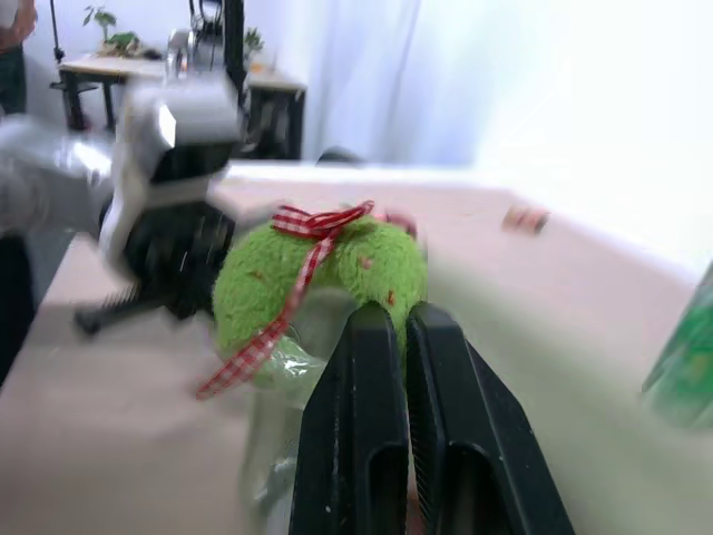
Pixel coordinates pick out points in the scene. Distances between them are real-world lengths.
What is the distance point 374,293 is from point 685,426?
0.376m

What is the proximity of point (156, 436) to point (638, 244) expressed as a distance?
70.6cm

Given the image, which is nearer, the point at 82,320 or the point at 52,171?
the point at 82,320

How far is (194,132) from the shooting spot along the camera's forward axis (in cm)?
17.2

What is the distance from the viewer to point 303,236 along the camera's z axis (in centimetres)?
11.0

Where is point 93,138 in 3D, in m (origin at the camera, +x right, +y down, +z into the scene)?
(-0.148, -0.074, 0.250)

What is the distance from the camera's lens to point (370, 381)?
0.068 metres

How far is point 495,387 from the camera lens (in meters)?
0.071

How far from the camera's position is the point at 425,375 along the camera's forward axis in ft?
0.235

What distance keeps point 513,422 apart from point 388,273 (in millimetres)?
41

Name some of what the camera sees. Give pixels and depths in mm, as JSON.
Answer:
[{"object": "red checked ribbon", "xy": [306, 270], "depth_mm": 108}]

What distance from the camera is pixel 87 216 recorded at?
24.8 centimetres

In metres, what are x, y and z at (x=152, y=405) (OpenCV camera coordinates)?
(-0.136, 0.093, 0.299)

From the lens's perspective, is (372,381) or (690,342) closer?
(372,381)

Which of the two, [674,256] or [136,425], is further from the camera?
[674,256]

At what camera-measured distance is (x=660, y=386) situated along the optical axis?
35.3 centimetres

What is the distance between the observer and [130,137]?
0.587 feet

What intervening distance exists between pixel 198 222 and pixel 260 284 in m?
0.106
